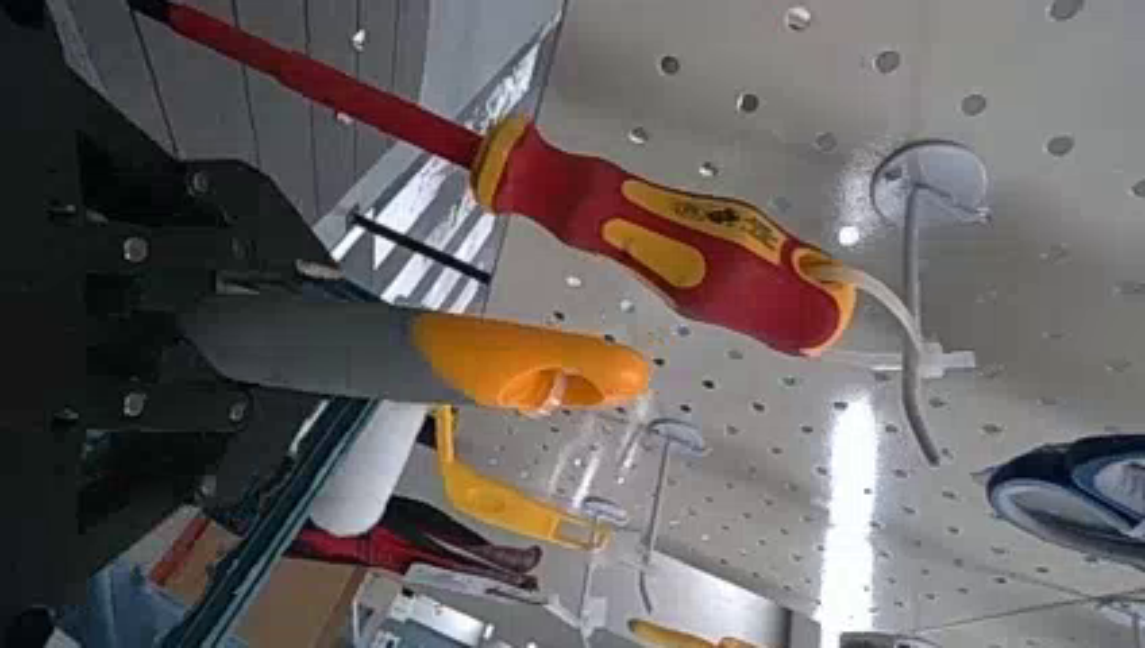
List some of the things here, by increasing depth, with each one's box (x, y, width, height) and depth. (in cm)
blue gray tool: [986, 435, 159, 135], 15.7 cm
metal pegboard hook: [872, 140, 116, 324], 19.2 cm
yellow plastic tool: [435, 408, 175, 143], 30.1 cm
metal pegboard hook: [637, 418, 71, 195], 35.6 cm
metal pegboard hook: [578, 497, 51, 148], 46.8 cm

